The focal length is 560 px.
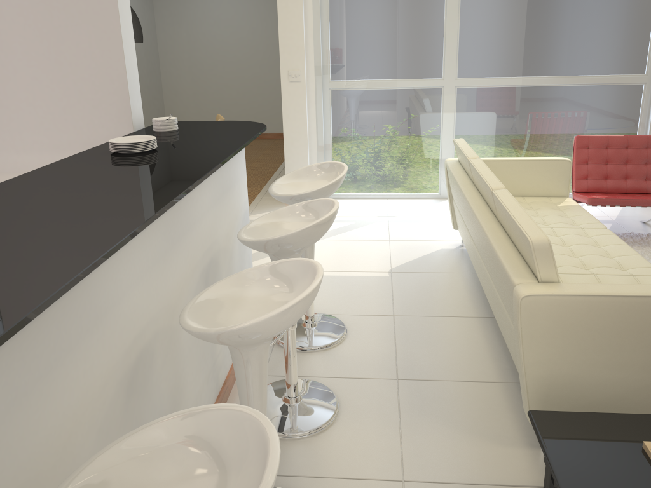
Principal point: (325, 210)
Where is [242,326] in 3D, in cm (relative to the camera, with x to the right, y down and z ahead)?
(-22, 31, 149)

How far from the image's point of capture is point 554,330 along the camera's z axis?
216 centimetres

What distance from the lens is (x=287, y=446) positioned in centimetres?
243

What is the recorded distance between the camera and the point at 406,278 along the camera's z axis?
13.5 ft

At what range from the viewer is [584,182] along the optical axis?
499 cm

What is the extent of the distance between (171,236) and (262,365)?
61 centimetres

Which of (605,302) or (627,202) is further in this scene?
(627,202)

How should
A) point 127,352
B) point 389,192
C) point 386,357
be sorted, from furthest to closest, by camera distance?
point 389,192, point 386,357, point 127,352

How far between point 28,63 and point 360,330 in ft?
7.97

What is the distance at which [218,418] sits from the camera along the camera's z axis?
113 cm

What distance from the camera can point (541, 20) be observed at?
552cm

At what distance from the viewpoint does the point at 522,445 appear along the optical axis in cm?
240

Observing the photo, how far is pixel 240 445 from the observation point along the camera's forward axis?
1076 mm

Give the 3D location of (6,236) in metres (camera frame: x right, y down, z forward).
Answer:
(-0.83, 0.07, 1.46)

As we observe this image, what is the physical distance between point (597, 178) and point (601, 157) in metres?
0.19

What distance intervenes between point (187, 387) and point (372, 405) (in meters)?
0.94

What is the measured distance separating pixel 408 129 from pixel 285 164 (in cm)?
135

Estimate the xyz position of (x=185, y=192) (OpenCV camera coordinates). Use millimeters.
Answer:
(-467, -62, 1875)

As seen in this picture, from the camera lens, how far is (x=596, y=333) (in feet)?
7.06

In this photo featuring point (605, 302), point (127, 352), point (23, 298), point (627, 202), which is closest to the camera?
point (23, 298)

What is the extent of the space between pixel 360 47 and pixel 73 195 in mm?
4380

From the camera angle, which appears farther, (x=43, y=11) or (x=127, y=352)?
(x=43, y=11)

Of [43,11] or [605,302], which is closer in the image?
[605,302]
